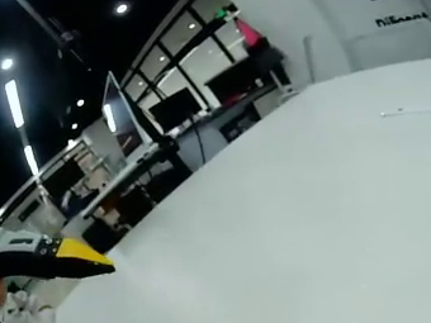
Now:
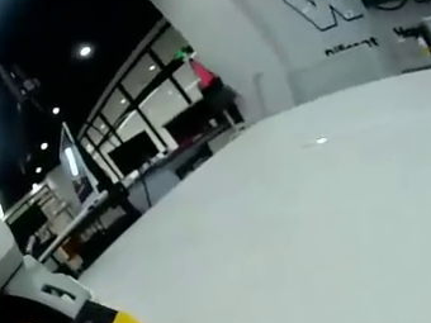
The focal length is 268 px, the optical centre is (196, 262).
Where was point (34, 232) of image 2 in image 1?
[70, 187]
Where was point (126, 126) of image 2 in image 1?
[166, 82]
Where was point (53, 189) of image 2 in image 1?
[90, 145]
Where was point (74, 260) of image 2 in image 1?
[110, 215]
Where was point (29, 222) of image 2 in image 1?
[66, 177]
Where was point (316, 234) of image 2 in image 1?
[419, 217]
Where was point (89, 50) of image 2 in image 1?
[126, 7]
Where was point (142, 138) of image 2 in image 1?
[184, 95]
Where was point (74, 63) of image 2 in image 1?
[110, 20]
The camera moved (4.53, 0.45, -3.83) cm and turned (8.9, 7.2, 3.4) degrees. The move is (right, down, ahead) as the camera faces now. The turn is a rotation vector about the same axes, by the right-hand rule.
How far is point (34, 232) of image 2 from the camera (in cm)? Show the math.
Same point in image 1: (70, 187)
Lens distortion: too large to triangulate
Depth ≈ 285.6 cm
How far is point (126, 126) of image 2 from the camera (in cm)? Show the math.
Same point in image 1: (166, 82)
Lens distortion: too large to triangulate
Depth ≈ 345.4 cm
